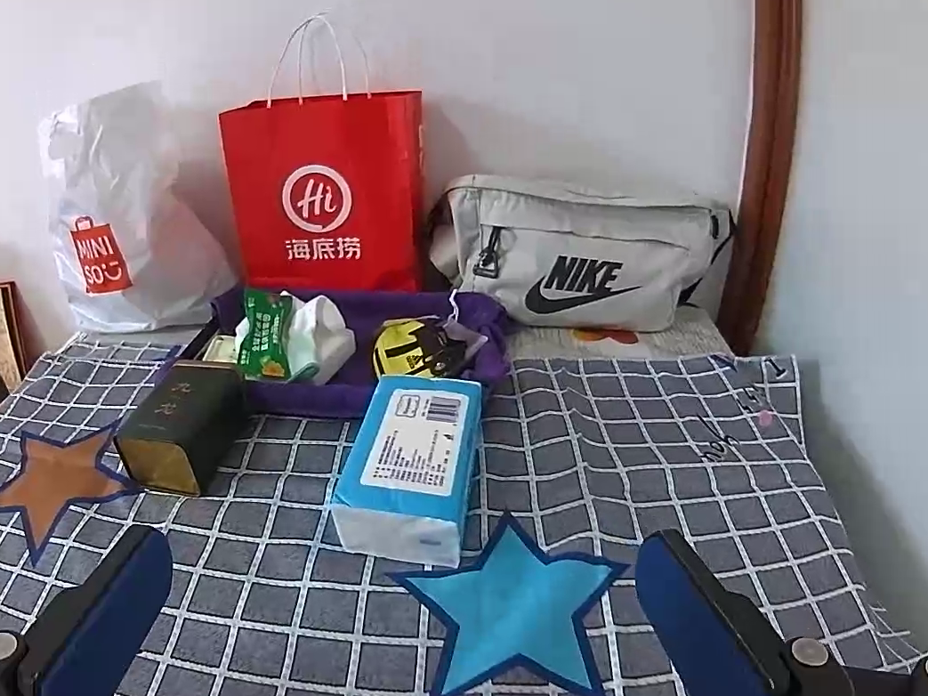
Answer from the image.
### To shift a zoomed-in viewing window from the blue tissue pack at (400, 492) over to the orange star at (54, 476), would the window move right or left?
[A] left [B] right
A

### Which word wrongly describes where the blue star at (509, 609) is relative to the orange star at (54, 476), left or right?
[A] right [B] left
B

